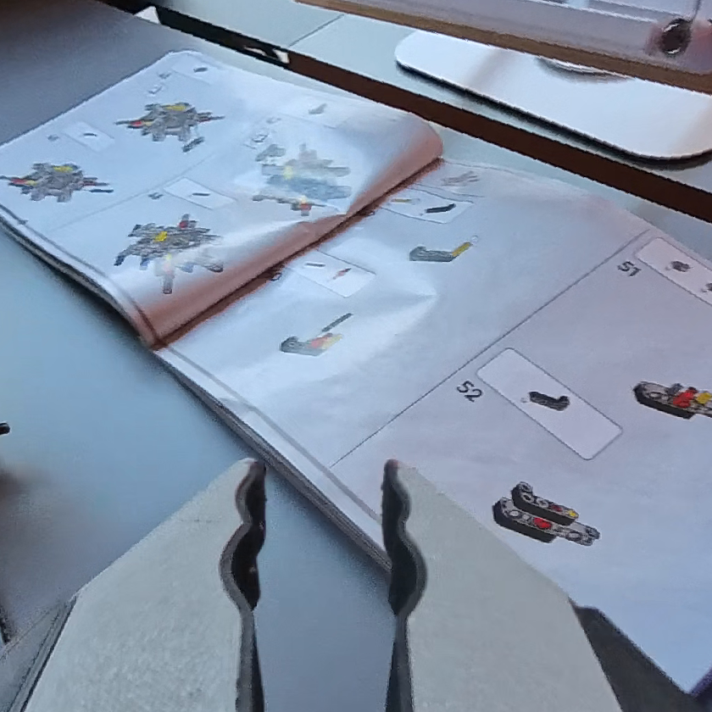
Query: Out of point (55, 555) and point (30, 164), which is closer in? Tell me briefly.
Result: From the camera's viewpoint, the closer of point (55, 555) and point (30, 164) is point (55, 555).
Query: Distance between point (403, 271) and point (30, 164) please
(in centimetres) Tell me briefly.
Result: Point (403, 271) and point (30, 164) are 29 cm apart.
Query: From where this photo was taken, how far away is point (330, 627) (centimetres)? Tell me briefly.
Result: Measured from the camera, point (330, 627) is 22 cm away.
